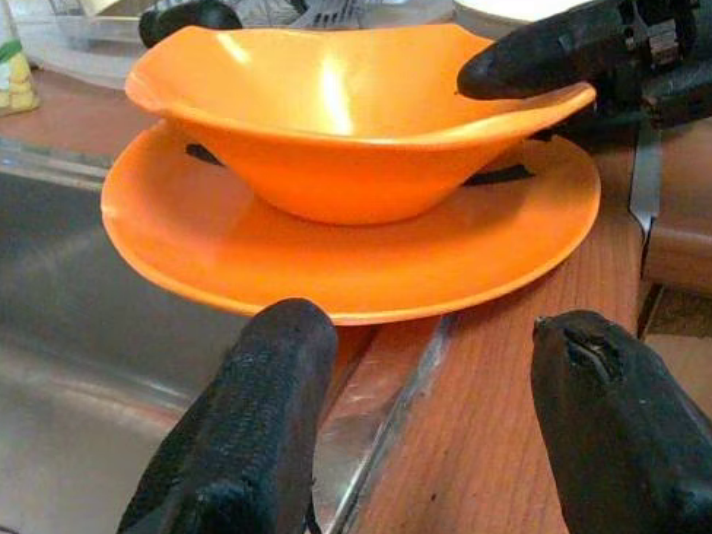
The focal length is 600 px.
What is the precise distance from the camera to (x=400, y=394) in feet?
0.589

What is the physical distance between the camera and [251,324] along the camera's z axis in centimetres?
9.2

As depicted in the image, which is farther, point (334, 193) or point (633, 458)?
point (334, 193)

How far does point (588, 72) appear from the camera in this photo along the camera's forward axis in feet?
0.751

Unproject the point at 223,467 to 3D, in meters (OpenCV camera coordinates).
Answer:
(-0.014, 0.021, 0.061)

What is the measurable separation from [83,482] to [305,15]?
43.6cm

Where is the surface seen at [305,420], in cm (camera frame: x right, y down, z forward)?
(-0.7, 2.0, 7.7)

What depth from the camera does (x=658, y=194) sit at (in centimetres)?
30.3

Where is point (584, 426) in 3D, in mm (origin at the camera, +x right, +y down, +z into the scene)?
(31, 22, 78)

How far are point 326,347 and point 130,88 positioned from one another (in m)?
0.168

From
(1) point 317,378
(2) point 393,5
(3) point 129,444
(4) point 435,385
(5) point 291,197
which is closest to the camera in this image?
(1) point 317,378

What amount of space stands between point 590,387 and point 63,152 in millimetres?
358

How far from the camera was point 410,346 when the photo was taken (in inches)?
7.78

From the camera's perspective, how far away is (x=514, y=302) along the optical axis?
0.222 m

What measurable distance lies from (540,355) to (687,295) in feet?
0.845

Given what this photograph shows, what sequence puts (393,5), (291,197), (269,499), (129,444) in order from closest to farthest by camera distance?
(269,499), (291,197), (129,444), (393,5)

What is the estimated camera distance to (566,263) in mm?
244

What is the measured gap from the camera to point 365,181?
0.672 feet

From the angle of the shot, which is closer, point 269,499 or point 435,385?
point 269,499

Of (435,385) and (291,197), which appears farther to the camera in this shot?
(291,197)

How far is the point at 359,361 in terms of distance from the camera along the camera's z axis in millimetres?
193

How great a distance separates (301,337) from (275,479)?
2.8 cm

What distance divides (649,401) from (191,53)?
0.273 metres
